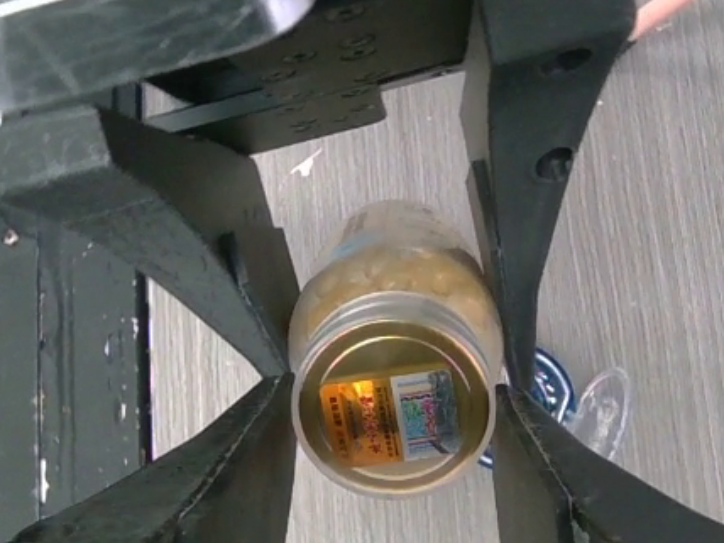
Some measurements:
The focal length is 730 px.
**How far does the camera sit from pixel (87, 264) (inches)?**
18.1 inches

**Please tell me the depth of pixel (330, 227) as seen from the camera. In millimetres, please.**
454 millimetres

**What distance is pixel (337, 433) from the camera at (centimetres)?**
14.4 centimetres

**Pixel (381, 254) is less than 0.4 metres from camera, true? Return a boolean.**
True

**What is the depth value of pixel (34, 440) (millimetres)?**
439 millimetres

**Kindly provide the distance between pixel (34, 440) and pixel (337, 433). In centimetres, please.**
35.7 centimetres

